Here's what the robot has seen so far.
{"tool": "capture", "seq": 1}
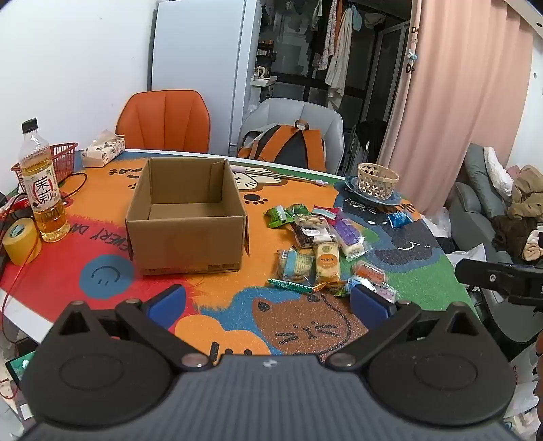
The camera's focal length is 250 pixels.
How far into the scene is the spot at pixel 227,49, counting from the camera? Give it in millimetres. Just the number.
1039
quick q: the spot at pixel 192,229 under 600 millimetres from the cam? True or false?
true
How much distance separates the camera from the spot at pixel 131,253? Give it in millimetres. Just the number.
303
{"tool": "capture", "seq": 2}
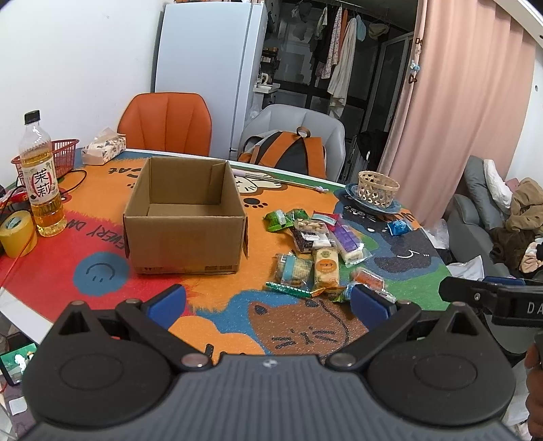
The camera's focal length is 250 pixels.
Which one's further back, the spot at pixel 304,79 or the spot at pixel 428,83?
spot at pixel 304,79
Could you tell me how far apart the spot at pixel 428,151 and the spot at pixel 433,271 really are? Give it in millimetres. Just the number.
1600
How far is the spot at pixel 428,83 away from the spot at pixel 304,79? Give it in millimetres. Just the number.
2088
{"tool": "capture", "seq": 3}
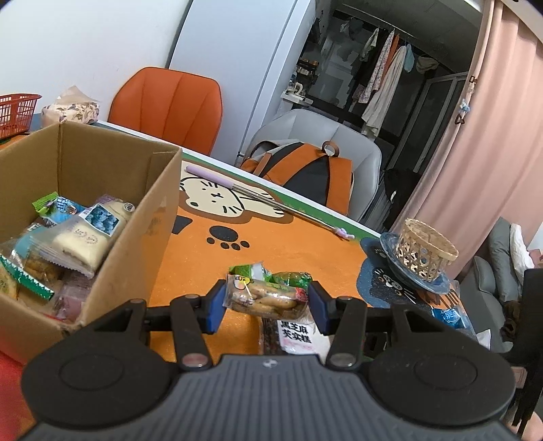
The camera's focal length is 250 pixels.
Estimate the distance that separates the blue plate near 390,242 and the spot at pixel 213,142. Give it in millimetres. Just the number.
799
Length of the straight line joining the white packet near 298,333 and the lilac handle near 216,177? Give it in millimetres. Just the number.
318
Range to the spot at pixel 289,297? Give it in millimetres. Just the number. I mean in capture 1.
349
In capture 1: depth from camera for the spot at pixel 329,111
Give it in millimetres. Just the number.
1034
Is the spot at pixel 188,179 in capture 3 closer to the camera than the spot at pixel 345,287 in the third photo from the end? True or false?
false
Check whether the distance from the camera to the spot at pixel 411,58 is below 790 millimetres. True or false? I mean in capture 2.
false
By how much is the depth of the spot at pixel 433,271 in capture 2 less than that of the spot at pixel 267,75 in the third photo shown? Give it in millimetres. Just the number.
489
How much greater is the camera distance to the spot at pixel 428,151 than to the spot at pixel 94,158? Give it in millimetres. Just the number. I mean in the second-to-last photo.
1020
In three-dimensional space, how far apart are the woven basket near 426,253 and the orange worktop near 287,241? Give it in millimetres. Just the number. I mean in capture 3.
219
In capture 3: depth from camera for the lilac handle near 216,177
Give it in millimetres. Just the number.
429
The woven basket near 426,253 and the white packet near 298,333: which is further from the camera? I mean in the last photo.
woven basket
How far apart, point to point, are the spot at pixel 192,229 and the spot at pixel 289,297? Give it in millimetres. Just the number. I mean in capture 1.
163
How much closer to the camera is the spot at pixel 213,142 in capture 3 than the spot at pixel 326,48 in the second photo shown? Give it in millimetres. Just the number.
1170
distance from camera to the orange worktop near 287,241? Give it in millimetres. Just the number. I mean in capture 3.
355
